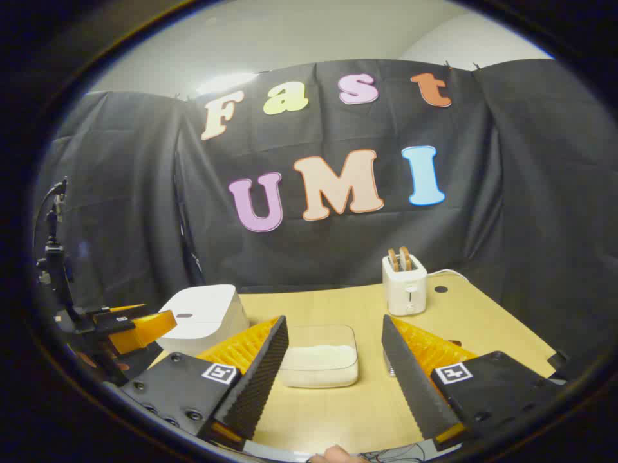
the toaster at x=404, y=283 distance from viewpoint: 22 in.
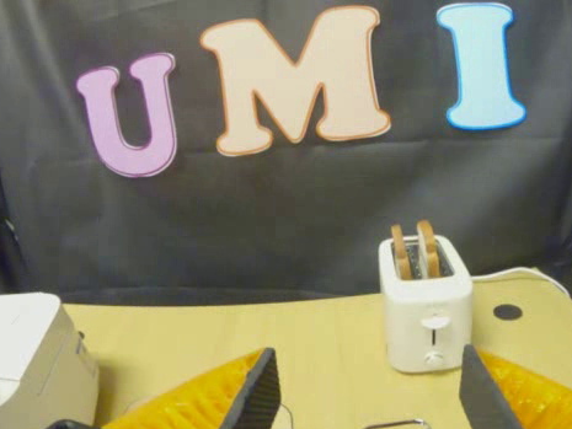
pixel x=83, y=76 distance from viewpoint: 33 in.
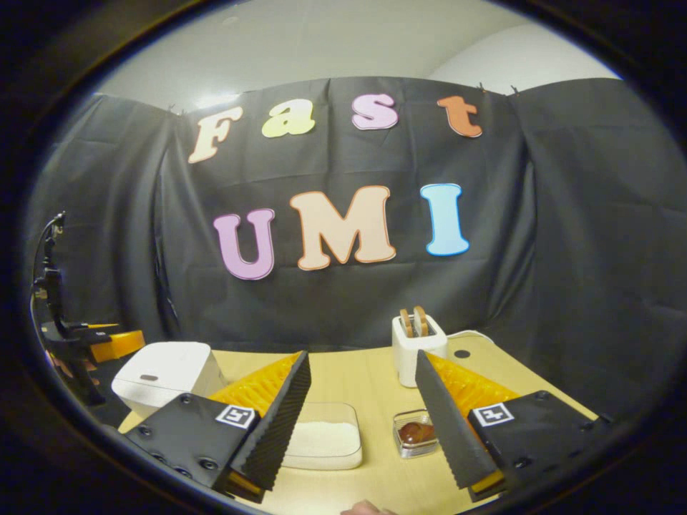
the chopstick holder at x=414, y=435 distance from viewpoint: 11 in.
